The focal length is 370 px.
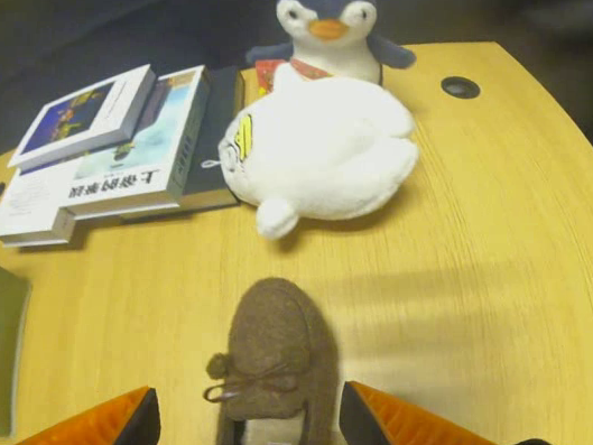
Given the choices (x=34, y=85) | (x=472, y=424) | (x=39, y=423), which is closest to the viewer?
(x=472, y=424)

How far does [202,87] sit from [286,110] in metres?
0.22

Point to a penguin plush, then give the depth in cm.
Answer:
[329,27], 27.9 cm

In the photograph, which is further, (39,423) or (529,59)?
(529,59)

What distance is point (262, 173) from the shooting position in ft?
1.04

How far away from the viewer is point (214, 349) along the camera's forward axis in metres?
0.32

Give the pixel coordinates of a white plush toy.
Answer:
(321, 150)

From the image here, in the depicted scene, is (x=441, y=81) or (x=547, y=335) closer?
(x=547, y=335)

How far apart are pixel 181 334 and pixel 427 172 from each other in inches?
12.60

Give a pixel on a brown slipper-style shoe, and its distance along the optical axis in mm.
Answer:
(272,391), 230 mm

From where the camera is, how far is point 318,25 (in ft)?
0.92

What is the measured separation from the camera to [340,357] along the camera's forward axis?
0.29 m

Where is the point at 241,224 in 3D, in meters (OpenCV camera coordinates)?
(-0.058, 0.002, 0.391)

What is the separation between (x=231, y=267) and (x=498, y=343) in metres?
0.27

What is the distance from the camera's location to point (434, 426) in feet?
0.33

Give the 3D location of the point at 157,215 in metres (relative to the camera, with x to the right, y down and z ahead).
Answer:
(-0.169, -0.011, 0.428)

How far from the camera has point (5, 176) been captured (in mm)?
611

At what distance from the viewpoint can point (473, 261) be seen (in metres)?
0.31

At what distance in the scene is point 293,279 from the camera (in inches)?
13.47

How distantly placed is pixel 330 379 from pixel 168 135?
0.34 m

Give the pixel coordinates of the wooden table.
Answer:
(506, 279)
